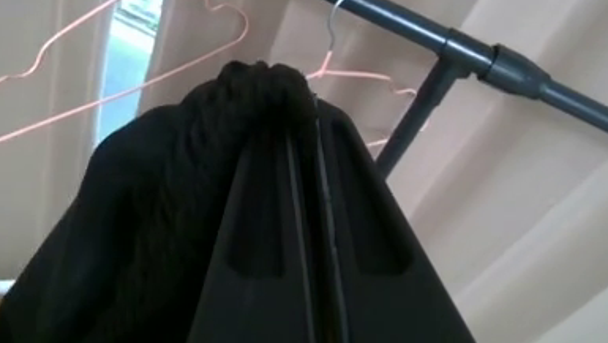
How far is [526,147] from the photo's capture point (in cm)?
69.6

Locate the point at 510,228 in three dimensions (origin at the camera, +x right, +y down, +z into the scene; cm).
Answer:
(29.2, 8.0, 76.2)

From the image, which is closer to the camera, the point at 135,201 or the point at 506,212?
the point at 135,201

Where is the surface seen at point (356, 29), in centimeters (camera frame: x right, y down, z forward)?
(6.5, -17.9, 64.6)

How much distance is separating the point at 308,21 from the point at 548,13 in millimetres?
277

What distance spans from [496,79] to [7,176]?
1.007 m

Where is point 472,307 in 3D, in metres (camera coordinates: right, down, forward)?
(0.280, 0.226, 0.898)

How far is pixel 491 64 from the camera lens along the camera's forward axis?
0.410m

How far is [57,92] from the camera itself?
0.894 meters

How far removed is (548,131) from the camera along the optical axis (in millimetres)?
670

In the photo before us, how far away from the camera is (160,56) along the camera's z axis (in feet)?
2.365

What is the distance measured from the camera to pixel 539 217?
0.730 m

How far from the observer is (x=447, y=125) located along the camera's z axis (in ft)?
2.320

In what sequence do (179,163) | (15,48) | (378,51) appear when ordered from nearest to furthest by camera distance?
1. (179,163)
2. (378,51)
3. (15,48)

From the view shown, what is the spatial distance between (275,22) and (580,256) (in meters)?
0.539

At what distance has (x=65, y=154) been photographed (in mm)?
952

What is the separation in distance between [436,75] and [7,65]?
2.497ft

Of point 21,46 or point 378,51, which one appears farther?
point 21,46

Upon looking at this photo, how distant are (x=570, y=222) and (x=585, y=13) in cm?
28.5

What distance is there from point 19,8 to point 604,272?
961mm

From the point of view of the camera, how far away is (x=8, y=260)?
1.255 meters

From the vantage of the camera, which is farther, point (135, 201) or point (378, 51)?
point (378, 51)

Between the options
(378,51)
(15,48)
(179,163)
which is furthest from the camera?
(15,48)
